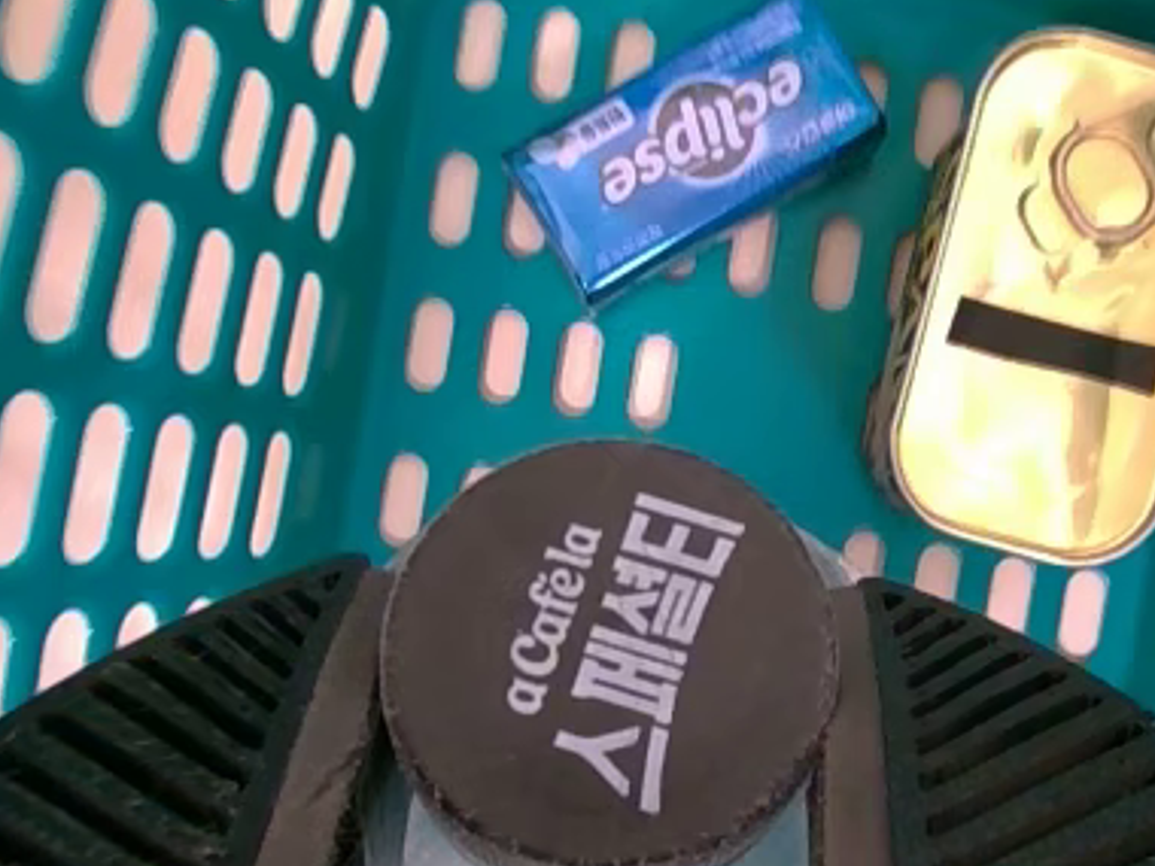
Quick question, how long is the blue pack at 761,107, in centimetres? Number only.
7.5
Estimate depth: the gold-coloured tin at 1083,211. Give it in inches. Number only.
9.1
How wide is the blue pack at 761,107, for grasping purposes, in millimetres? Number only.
38
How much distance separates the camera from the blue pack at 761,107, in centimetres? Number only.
25.5
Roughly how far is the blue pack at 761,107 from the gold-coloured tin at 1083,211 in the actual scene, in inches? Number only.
2.8
